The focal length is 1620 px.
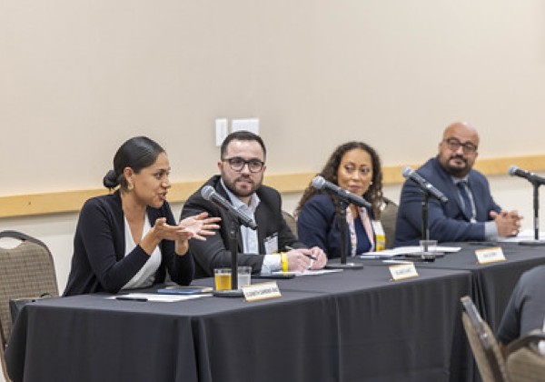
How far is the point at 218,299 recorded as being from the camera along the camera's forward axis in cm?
537

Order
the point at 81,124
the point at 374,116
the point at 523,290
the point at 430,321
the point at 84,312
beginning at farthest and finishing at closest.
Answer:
the point at 374,116 → the point at 81,124 → the point at 430,321 → the point at 84,312 → the point at 523,290

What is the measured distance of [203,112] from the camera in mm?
8951

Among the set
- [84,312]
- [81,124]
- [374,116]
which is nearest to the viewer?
[84,312]

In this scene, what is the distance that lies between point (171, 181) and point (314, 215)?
4.46 feet

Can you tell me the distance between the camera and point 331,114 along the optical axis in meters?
9.96

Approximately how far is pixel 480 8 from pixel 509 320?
7.42 meters

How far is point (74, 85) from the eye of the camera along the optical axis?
319 inches

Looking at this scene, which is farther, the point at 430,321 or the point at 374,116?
the point at 374,116

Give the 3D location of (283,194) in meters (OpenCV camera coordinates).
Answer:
(0.07, 0.02, 9.56)

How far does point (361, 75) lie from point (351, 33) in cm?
30

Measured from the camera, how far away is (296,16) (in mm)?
9623

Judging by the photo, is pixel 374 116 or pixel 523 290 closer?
pixel 523 290

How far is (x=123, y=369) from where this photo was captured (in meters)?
5.06

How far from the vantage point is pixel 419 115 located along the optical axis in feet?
35.5

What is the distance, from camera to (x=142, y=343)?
196 inches

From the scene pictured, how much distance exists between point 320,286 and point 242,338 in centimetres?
81

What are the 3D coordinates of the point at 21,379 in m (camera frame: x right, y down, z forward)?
(-0.87, 0.65, 5.59)

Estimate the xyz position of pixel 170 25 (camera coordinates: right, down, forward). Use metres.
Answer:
(-0.55, -0.89, 8.70)

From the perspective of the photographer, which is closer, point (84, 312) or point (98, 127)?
point (84, 312)

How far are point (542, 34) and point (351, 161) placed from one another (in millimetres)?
4664

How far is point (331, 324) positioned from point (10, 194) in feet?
8.74

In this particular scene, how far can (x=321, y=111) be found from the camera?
32.4 ft
